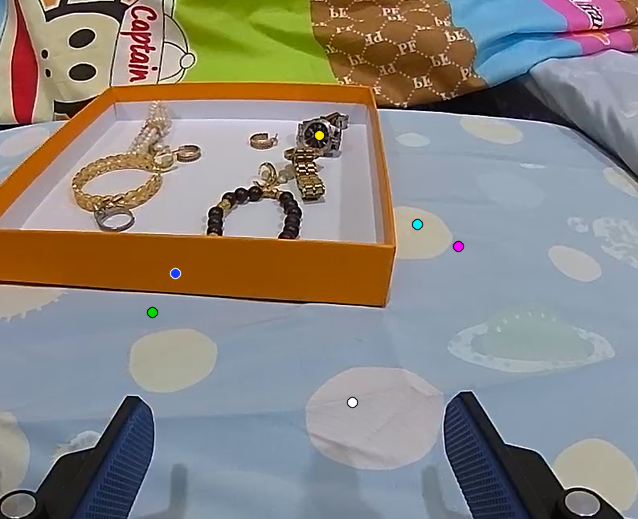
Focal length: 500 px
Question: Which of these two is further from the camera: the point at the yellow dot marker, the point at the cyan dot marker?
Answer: I think the point at the yellow dot marker.

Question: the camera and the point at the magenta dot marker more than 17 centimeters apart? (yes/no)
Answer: yes

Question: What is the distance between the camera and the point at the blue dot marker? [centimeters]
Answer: Around 20.6 centimeters.

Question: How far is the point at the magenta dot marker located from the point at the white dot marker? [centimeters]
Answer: About 11.0 centimeters.

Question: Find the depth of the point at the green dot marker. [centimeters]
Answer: The camera is 20.4 centimeters from the point at the green dot marker.

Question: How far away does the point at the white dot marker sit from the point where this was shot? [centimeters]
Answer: Its depth is about 17.2 centimeters.

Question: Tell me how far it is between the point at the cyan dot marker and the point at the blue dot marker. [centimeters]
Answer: About 12.8 centimeters apart.

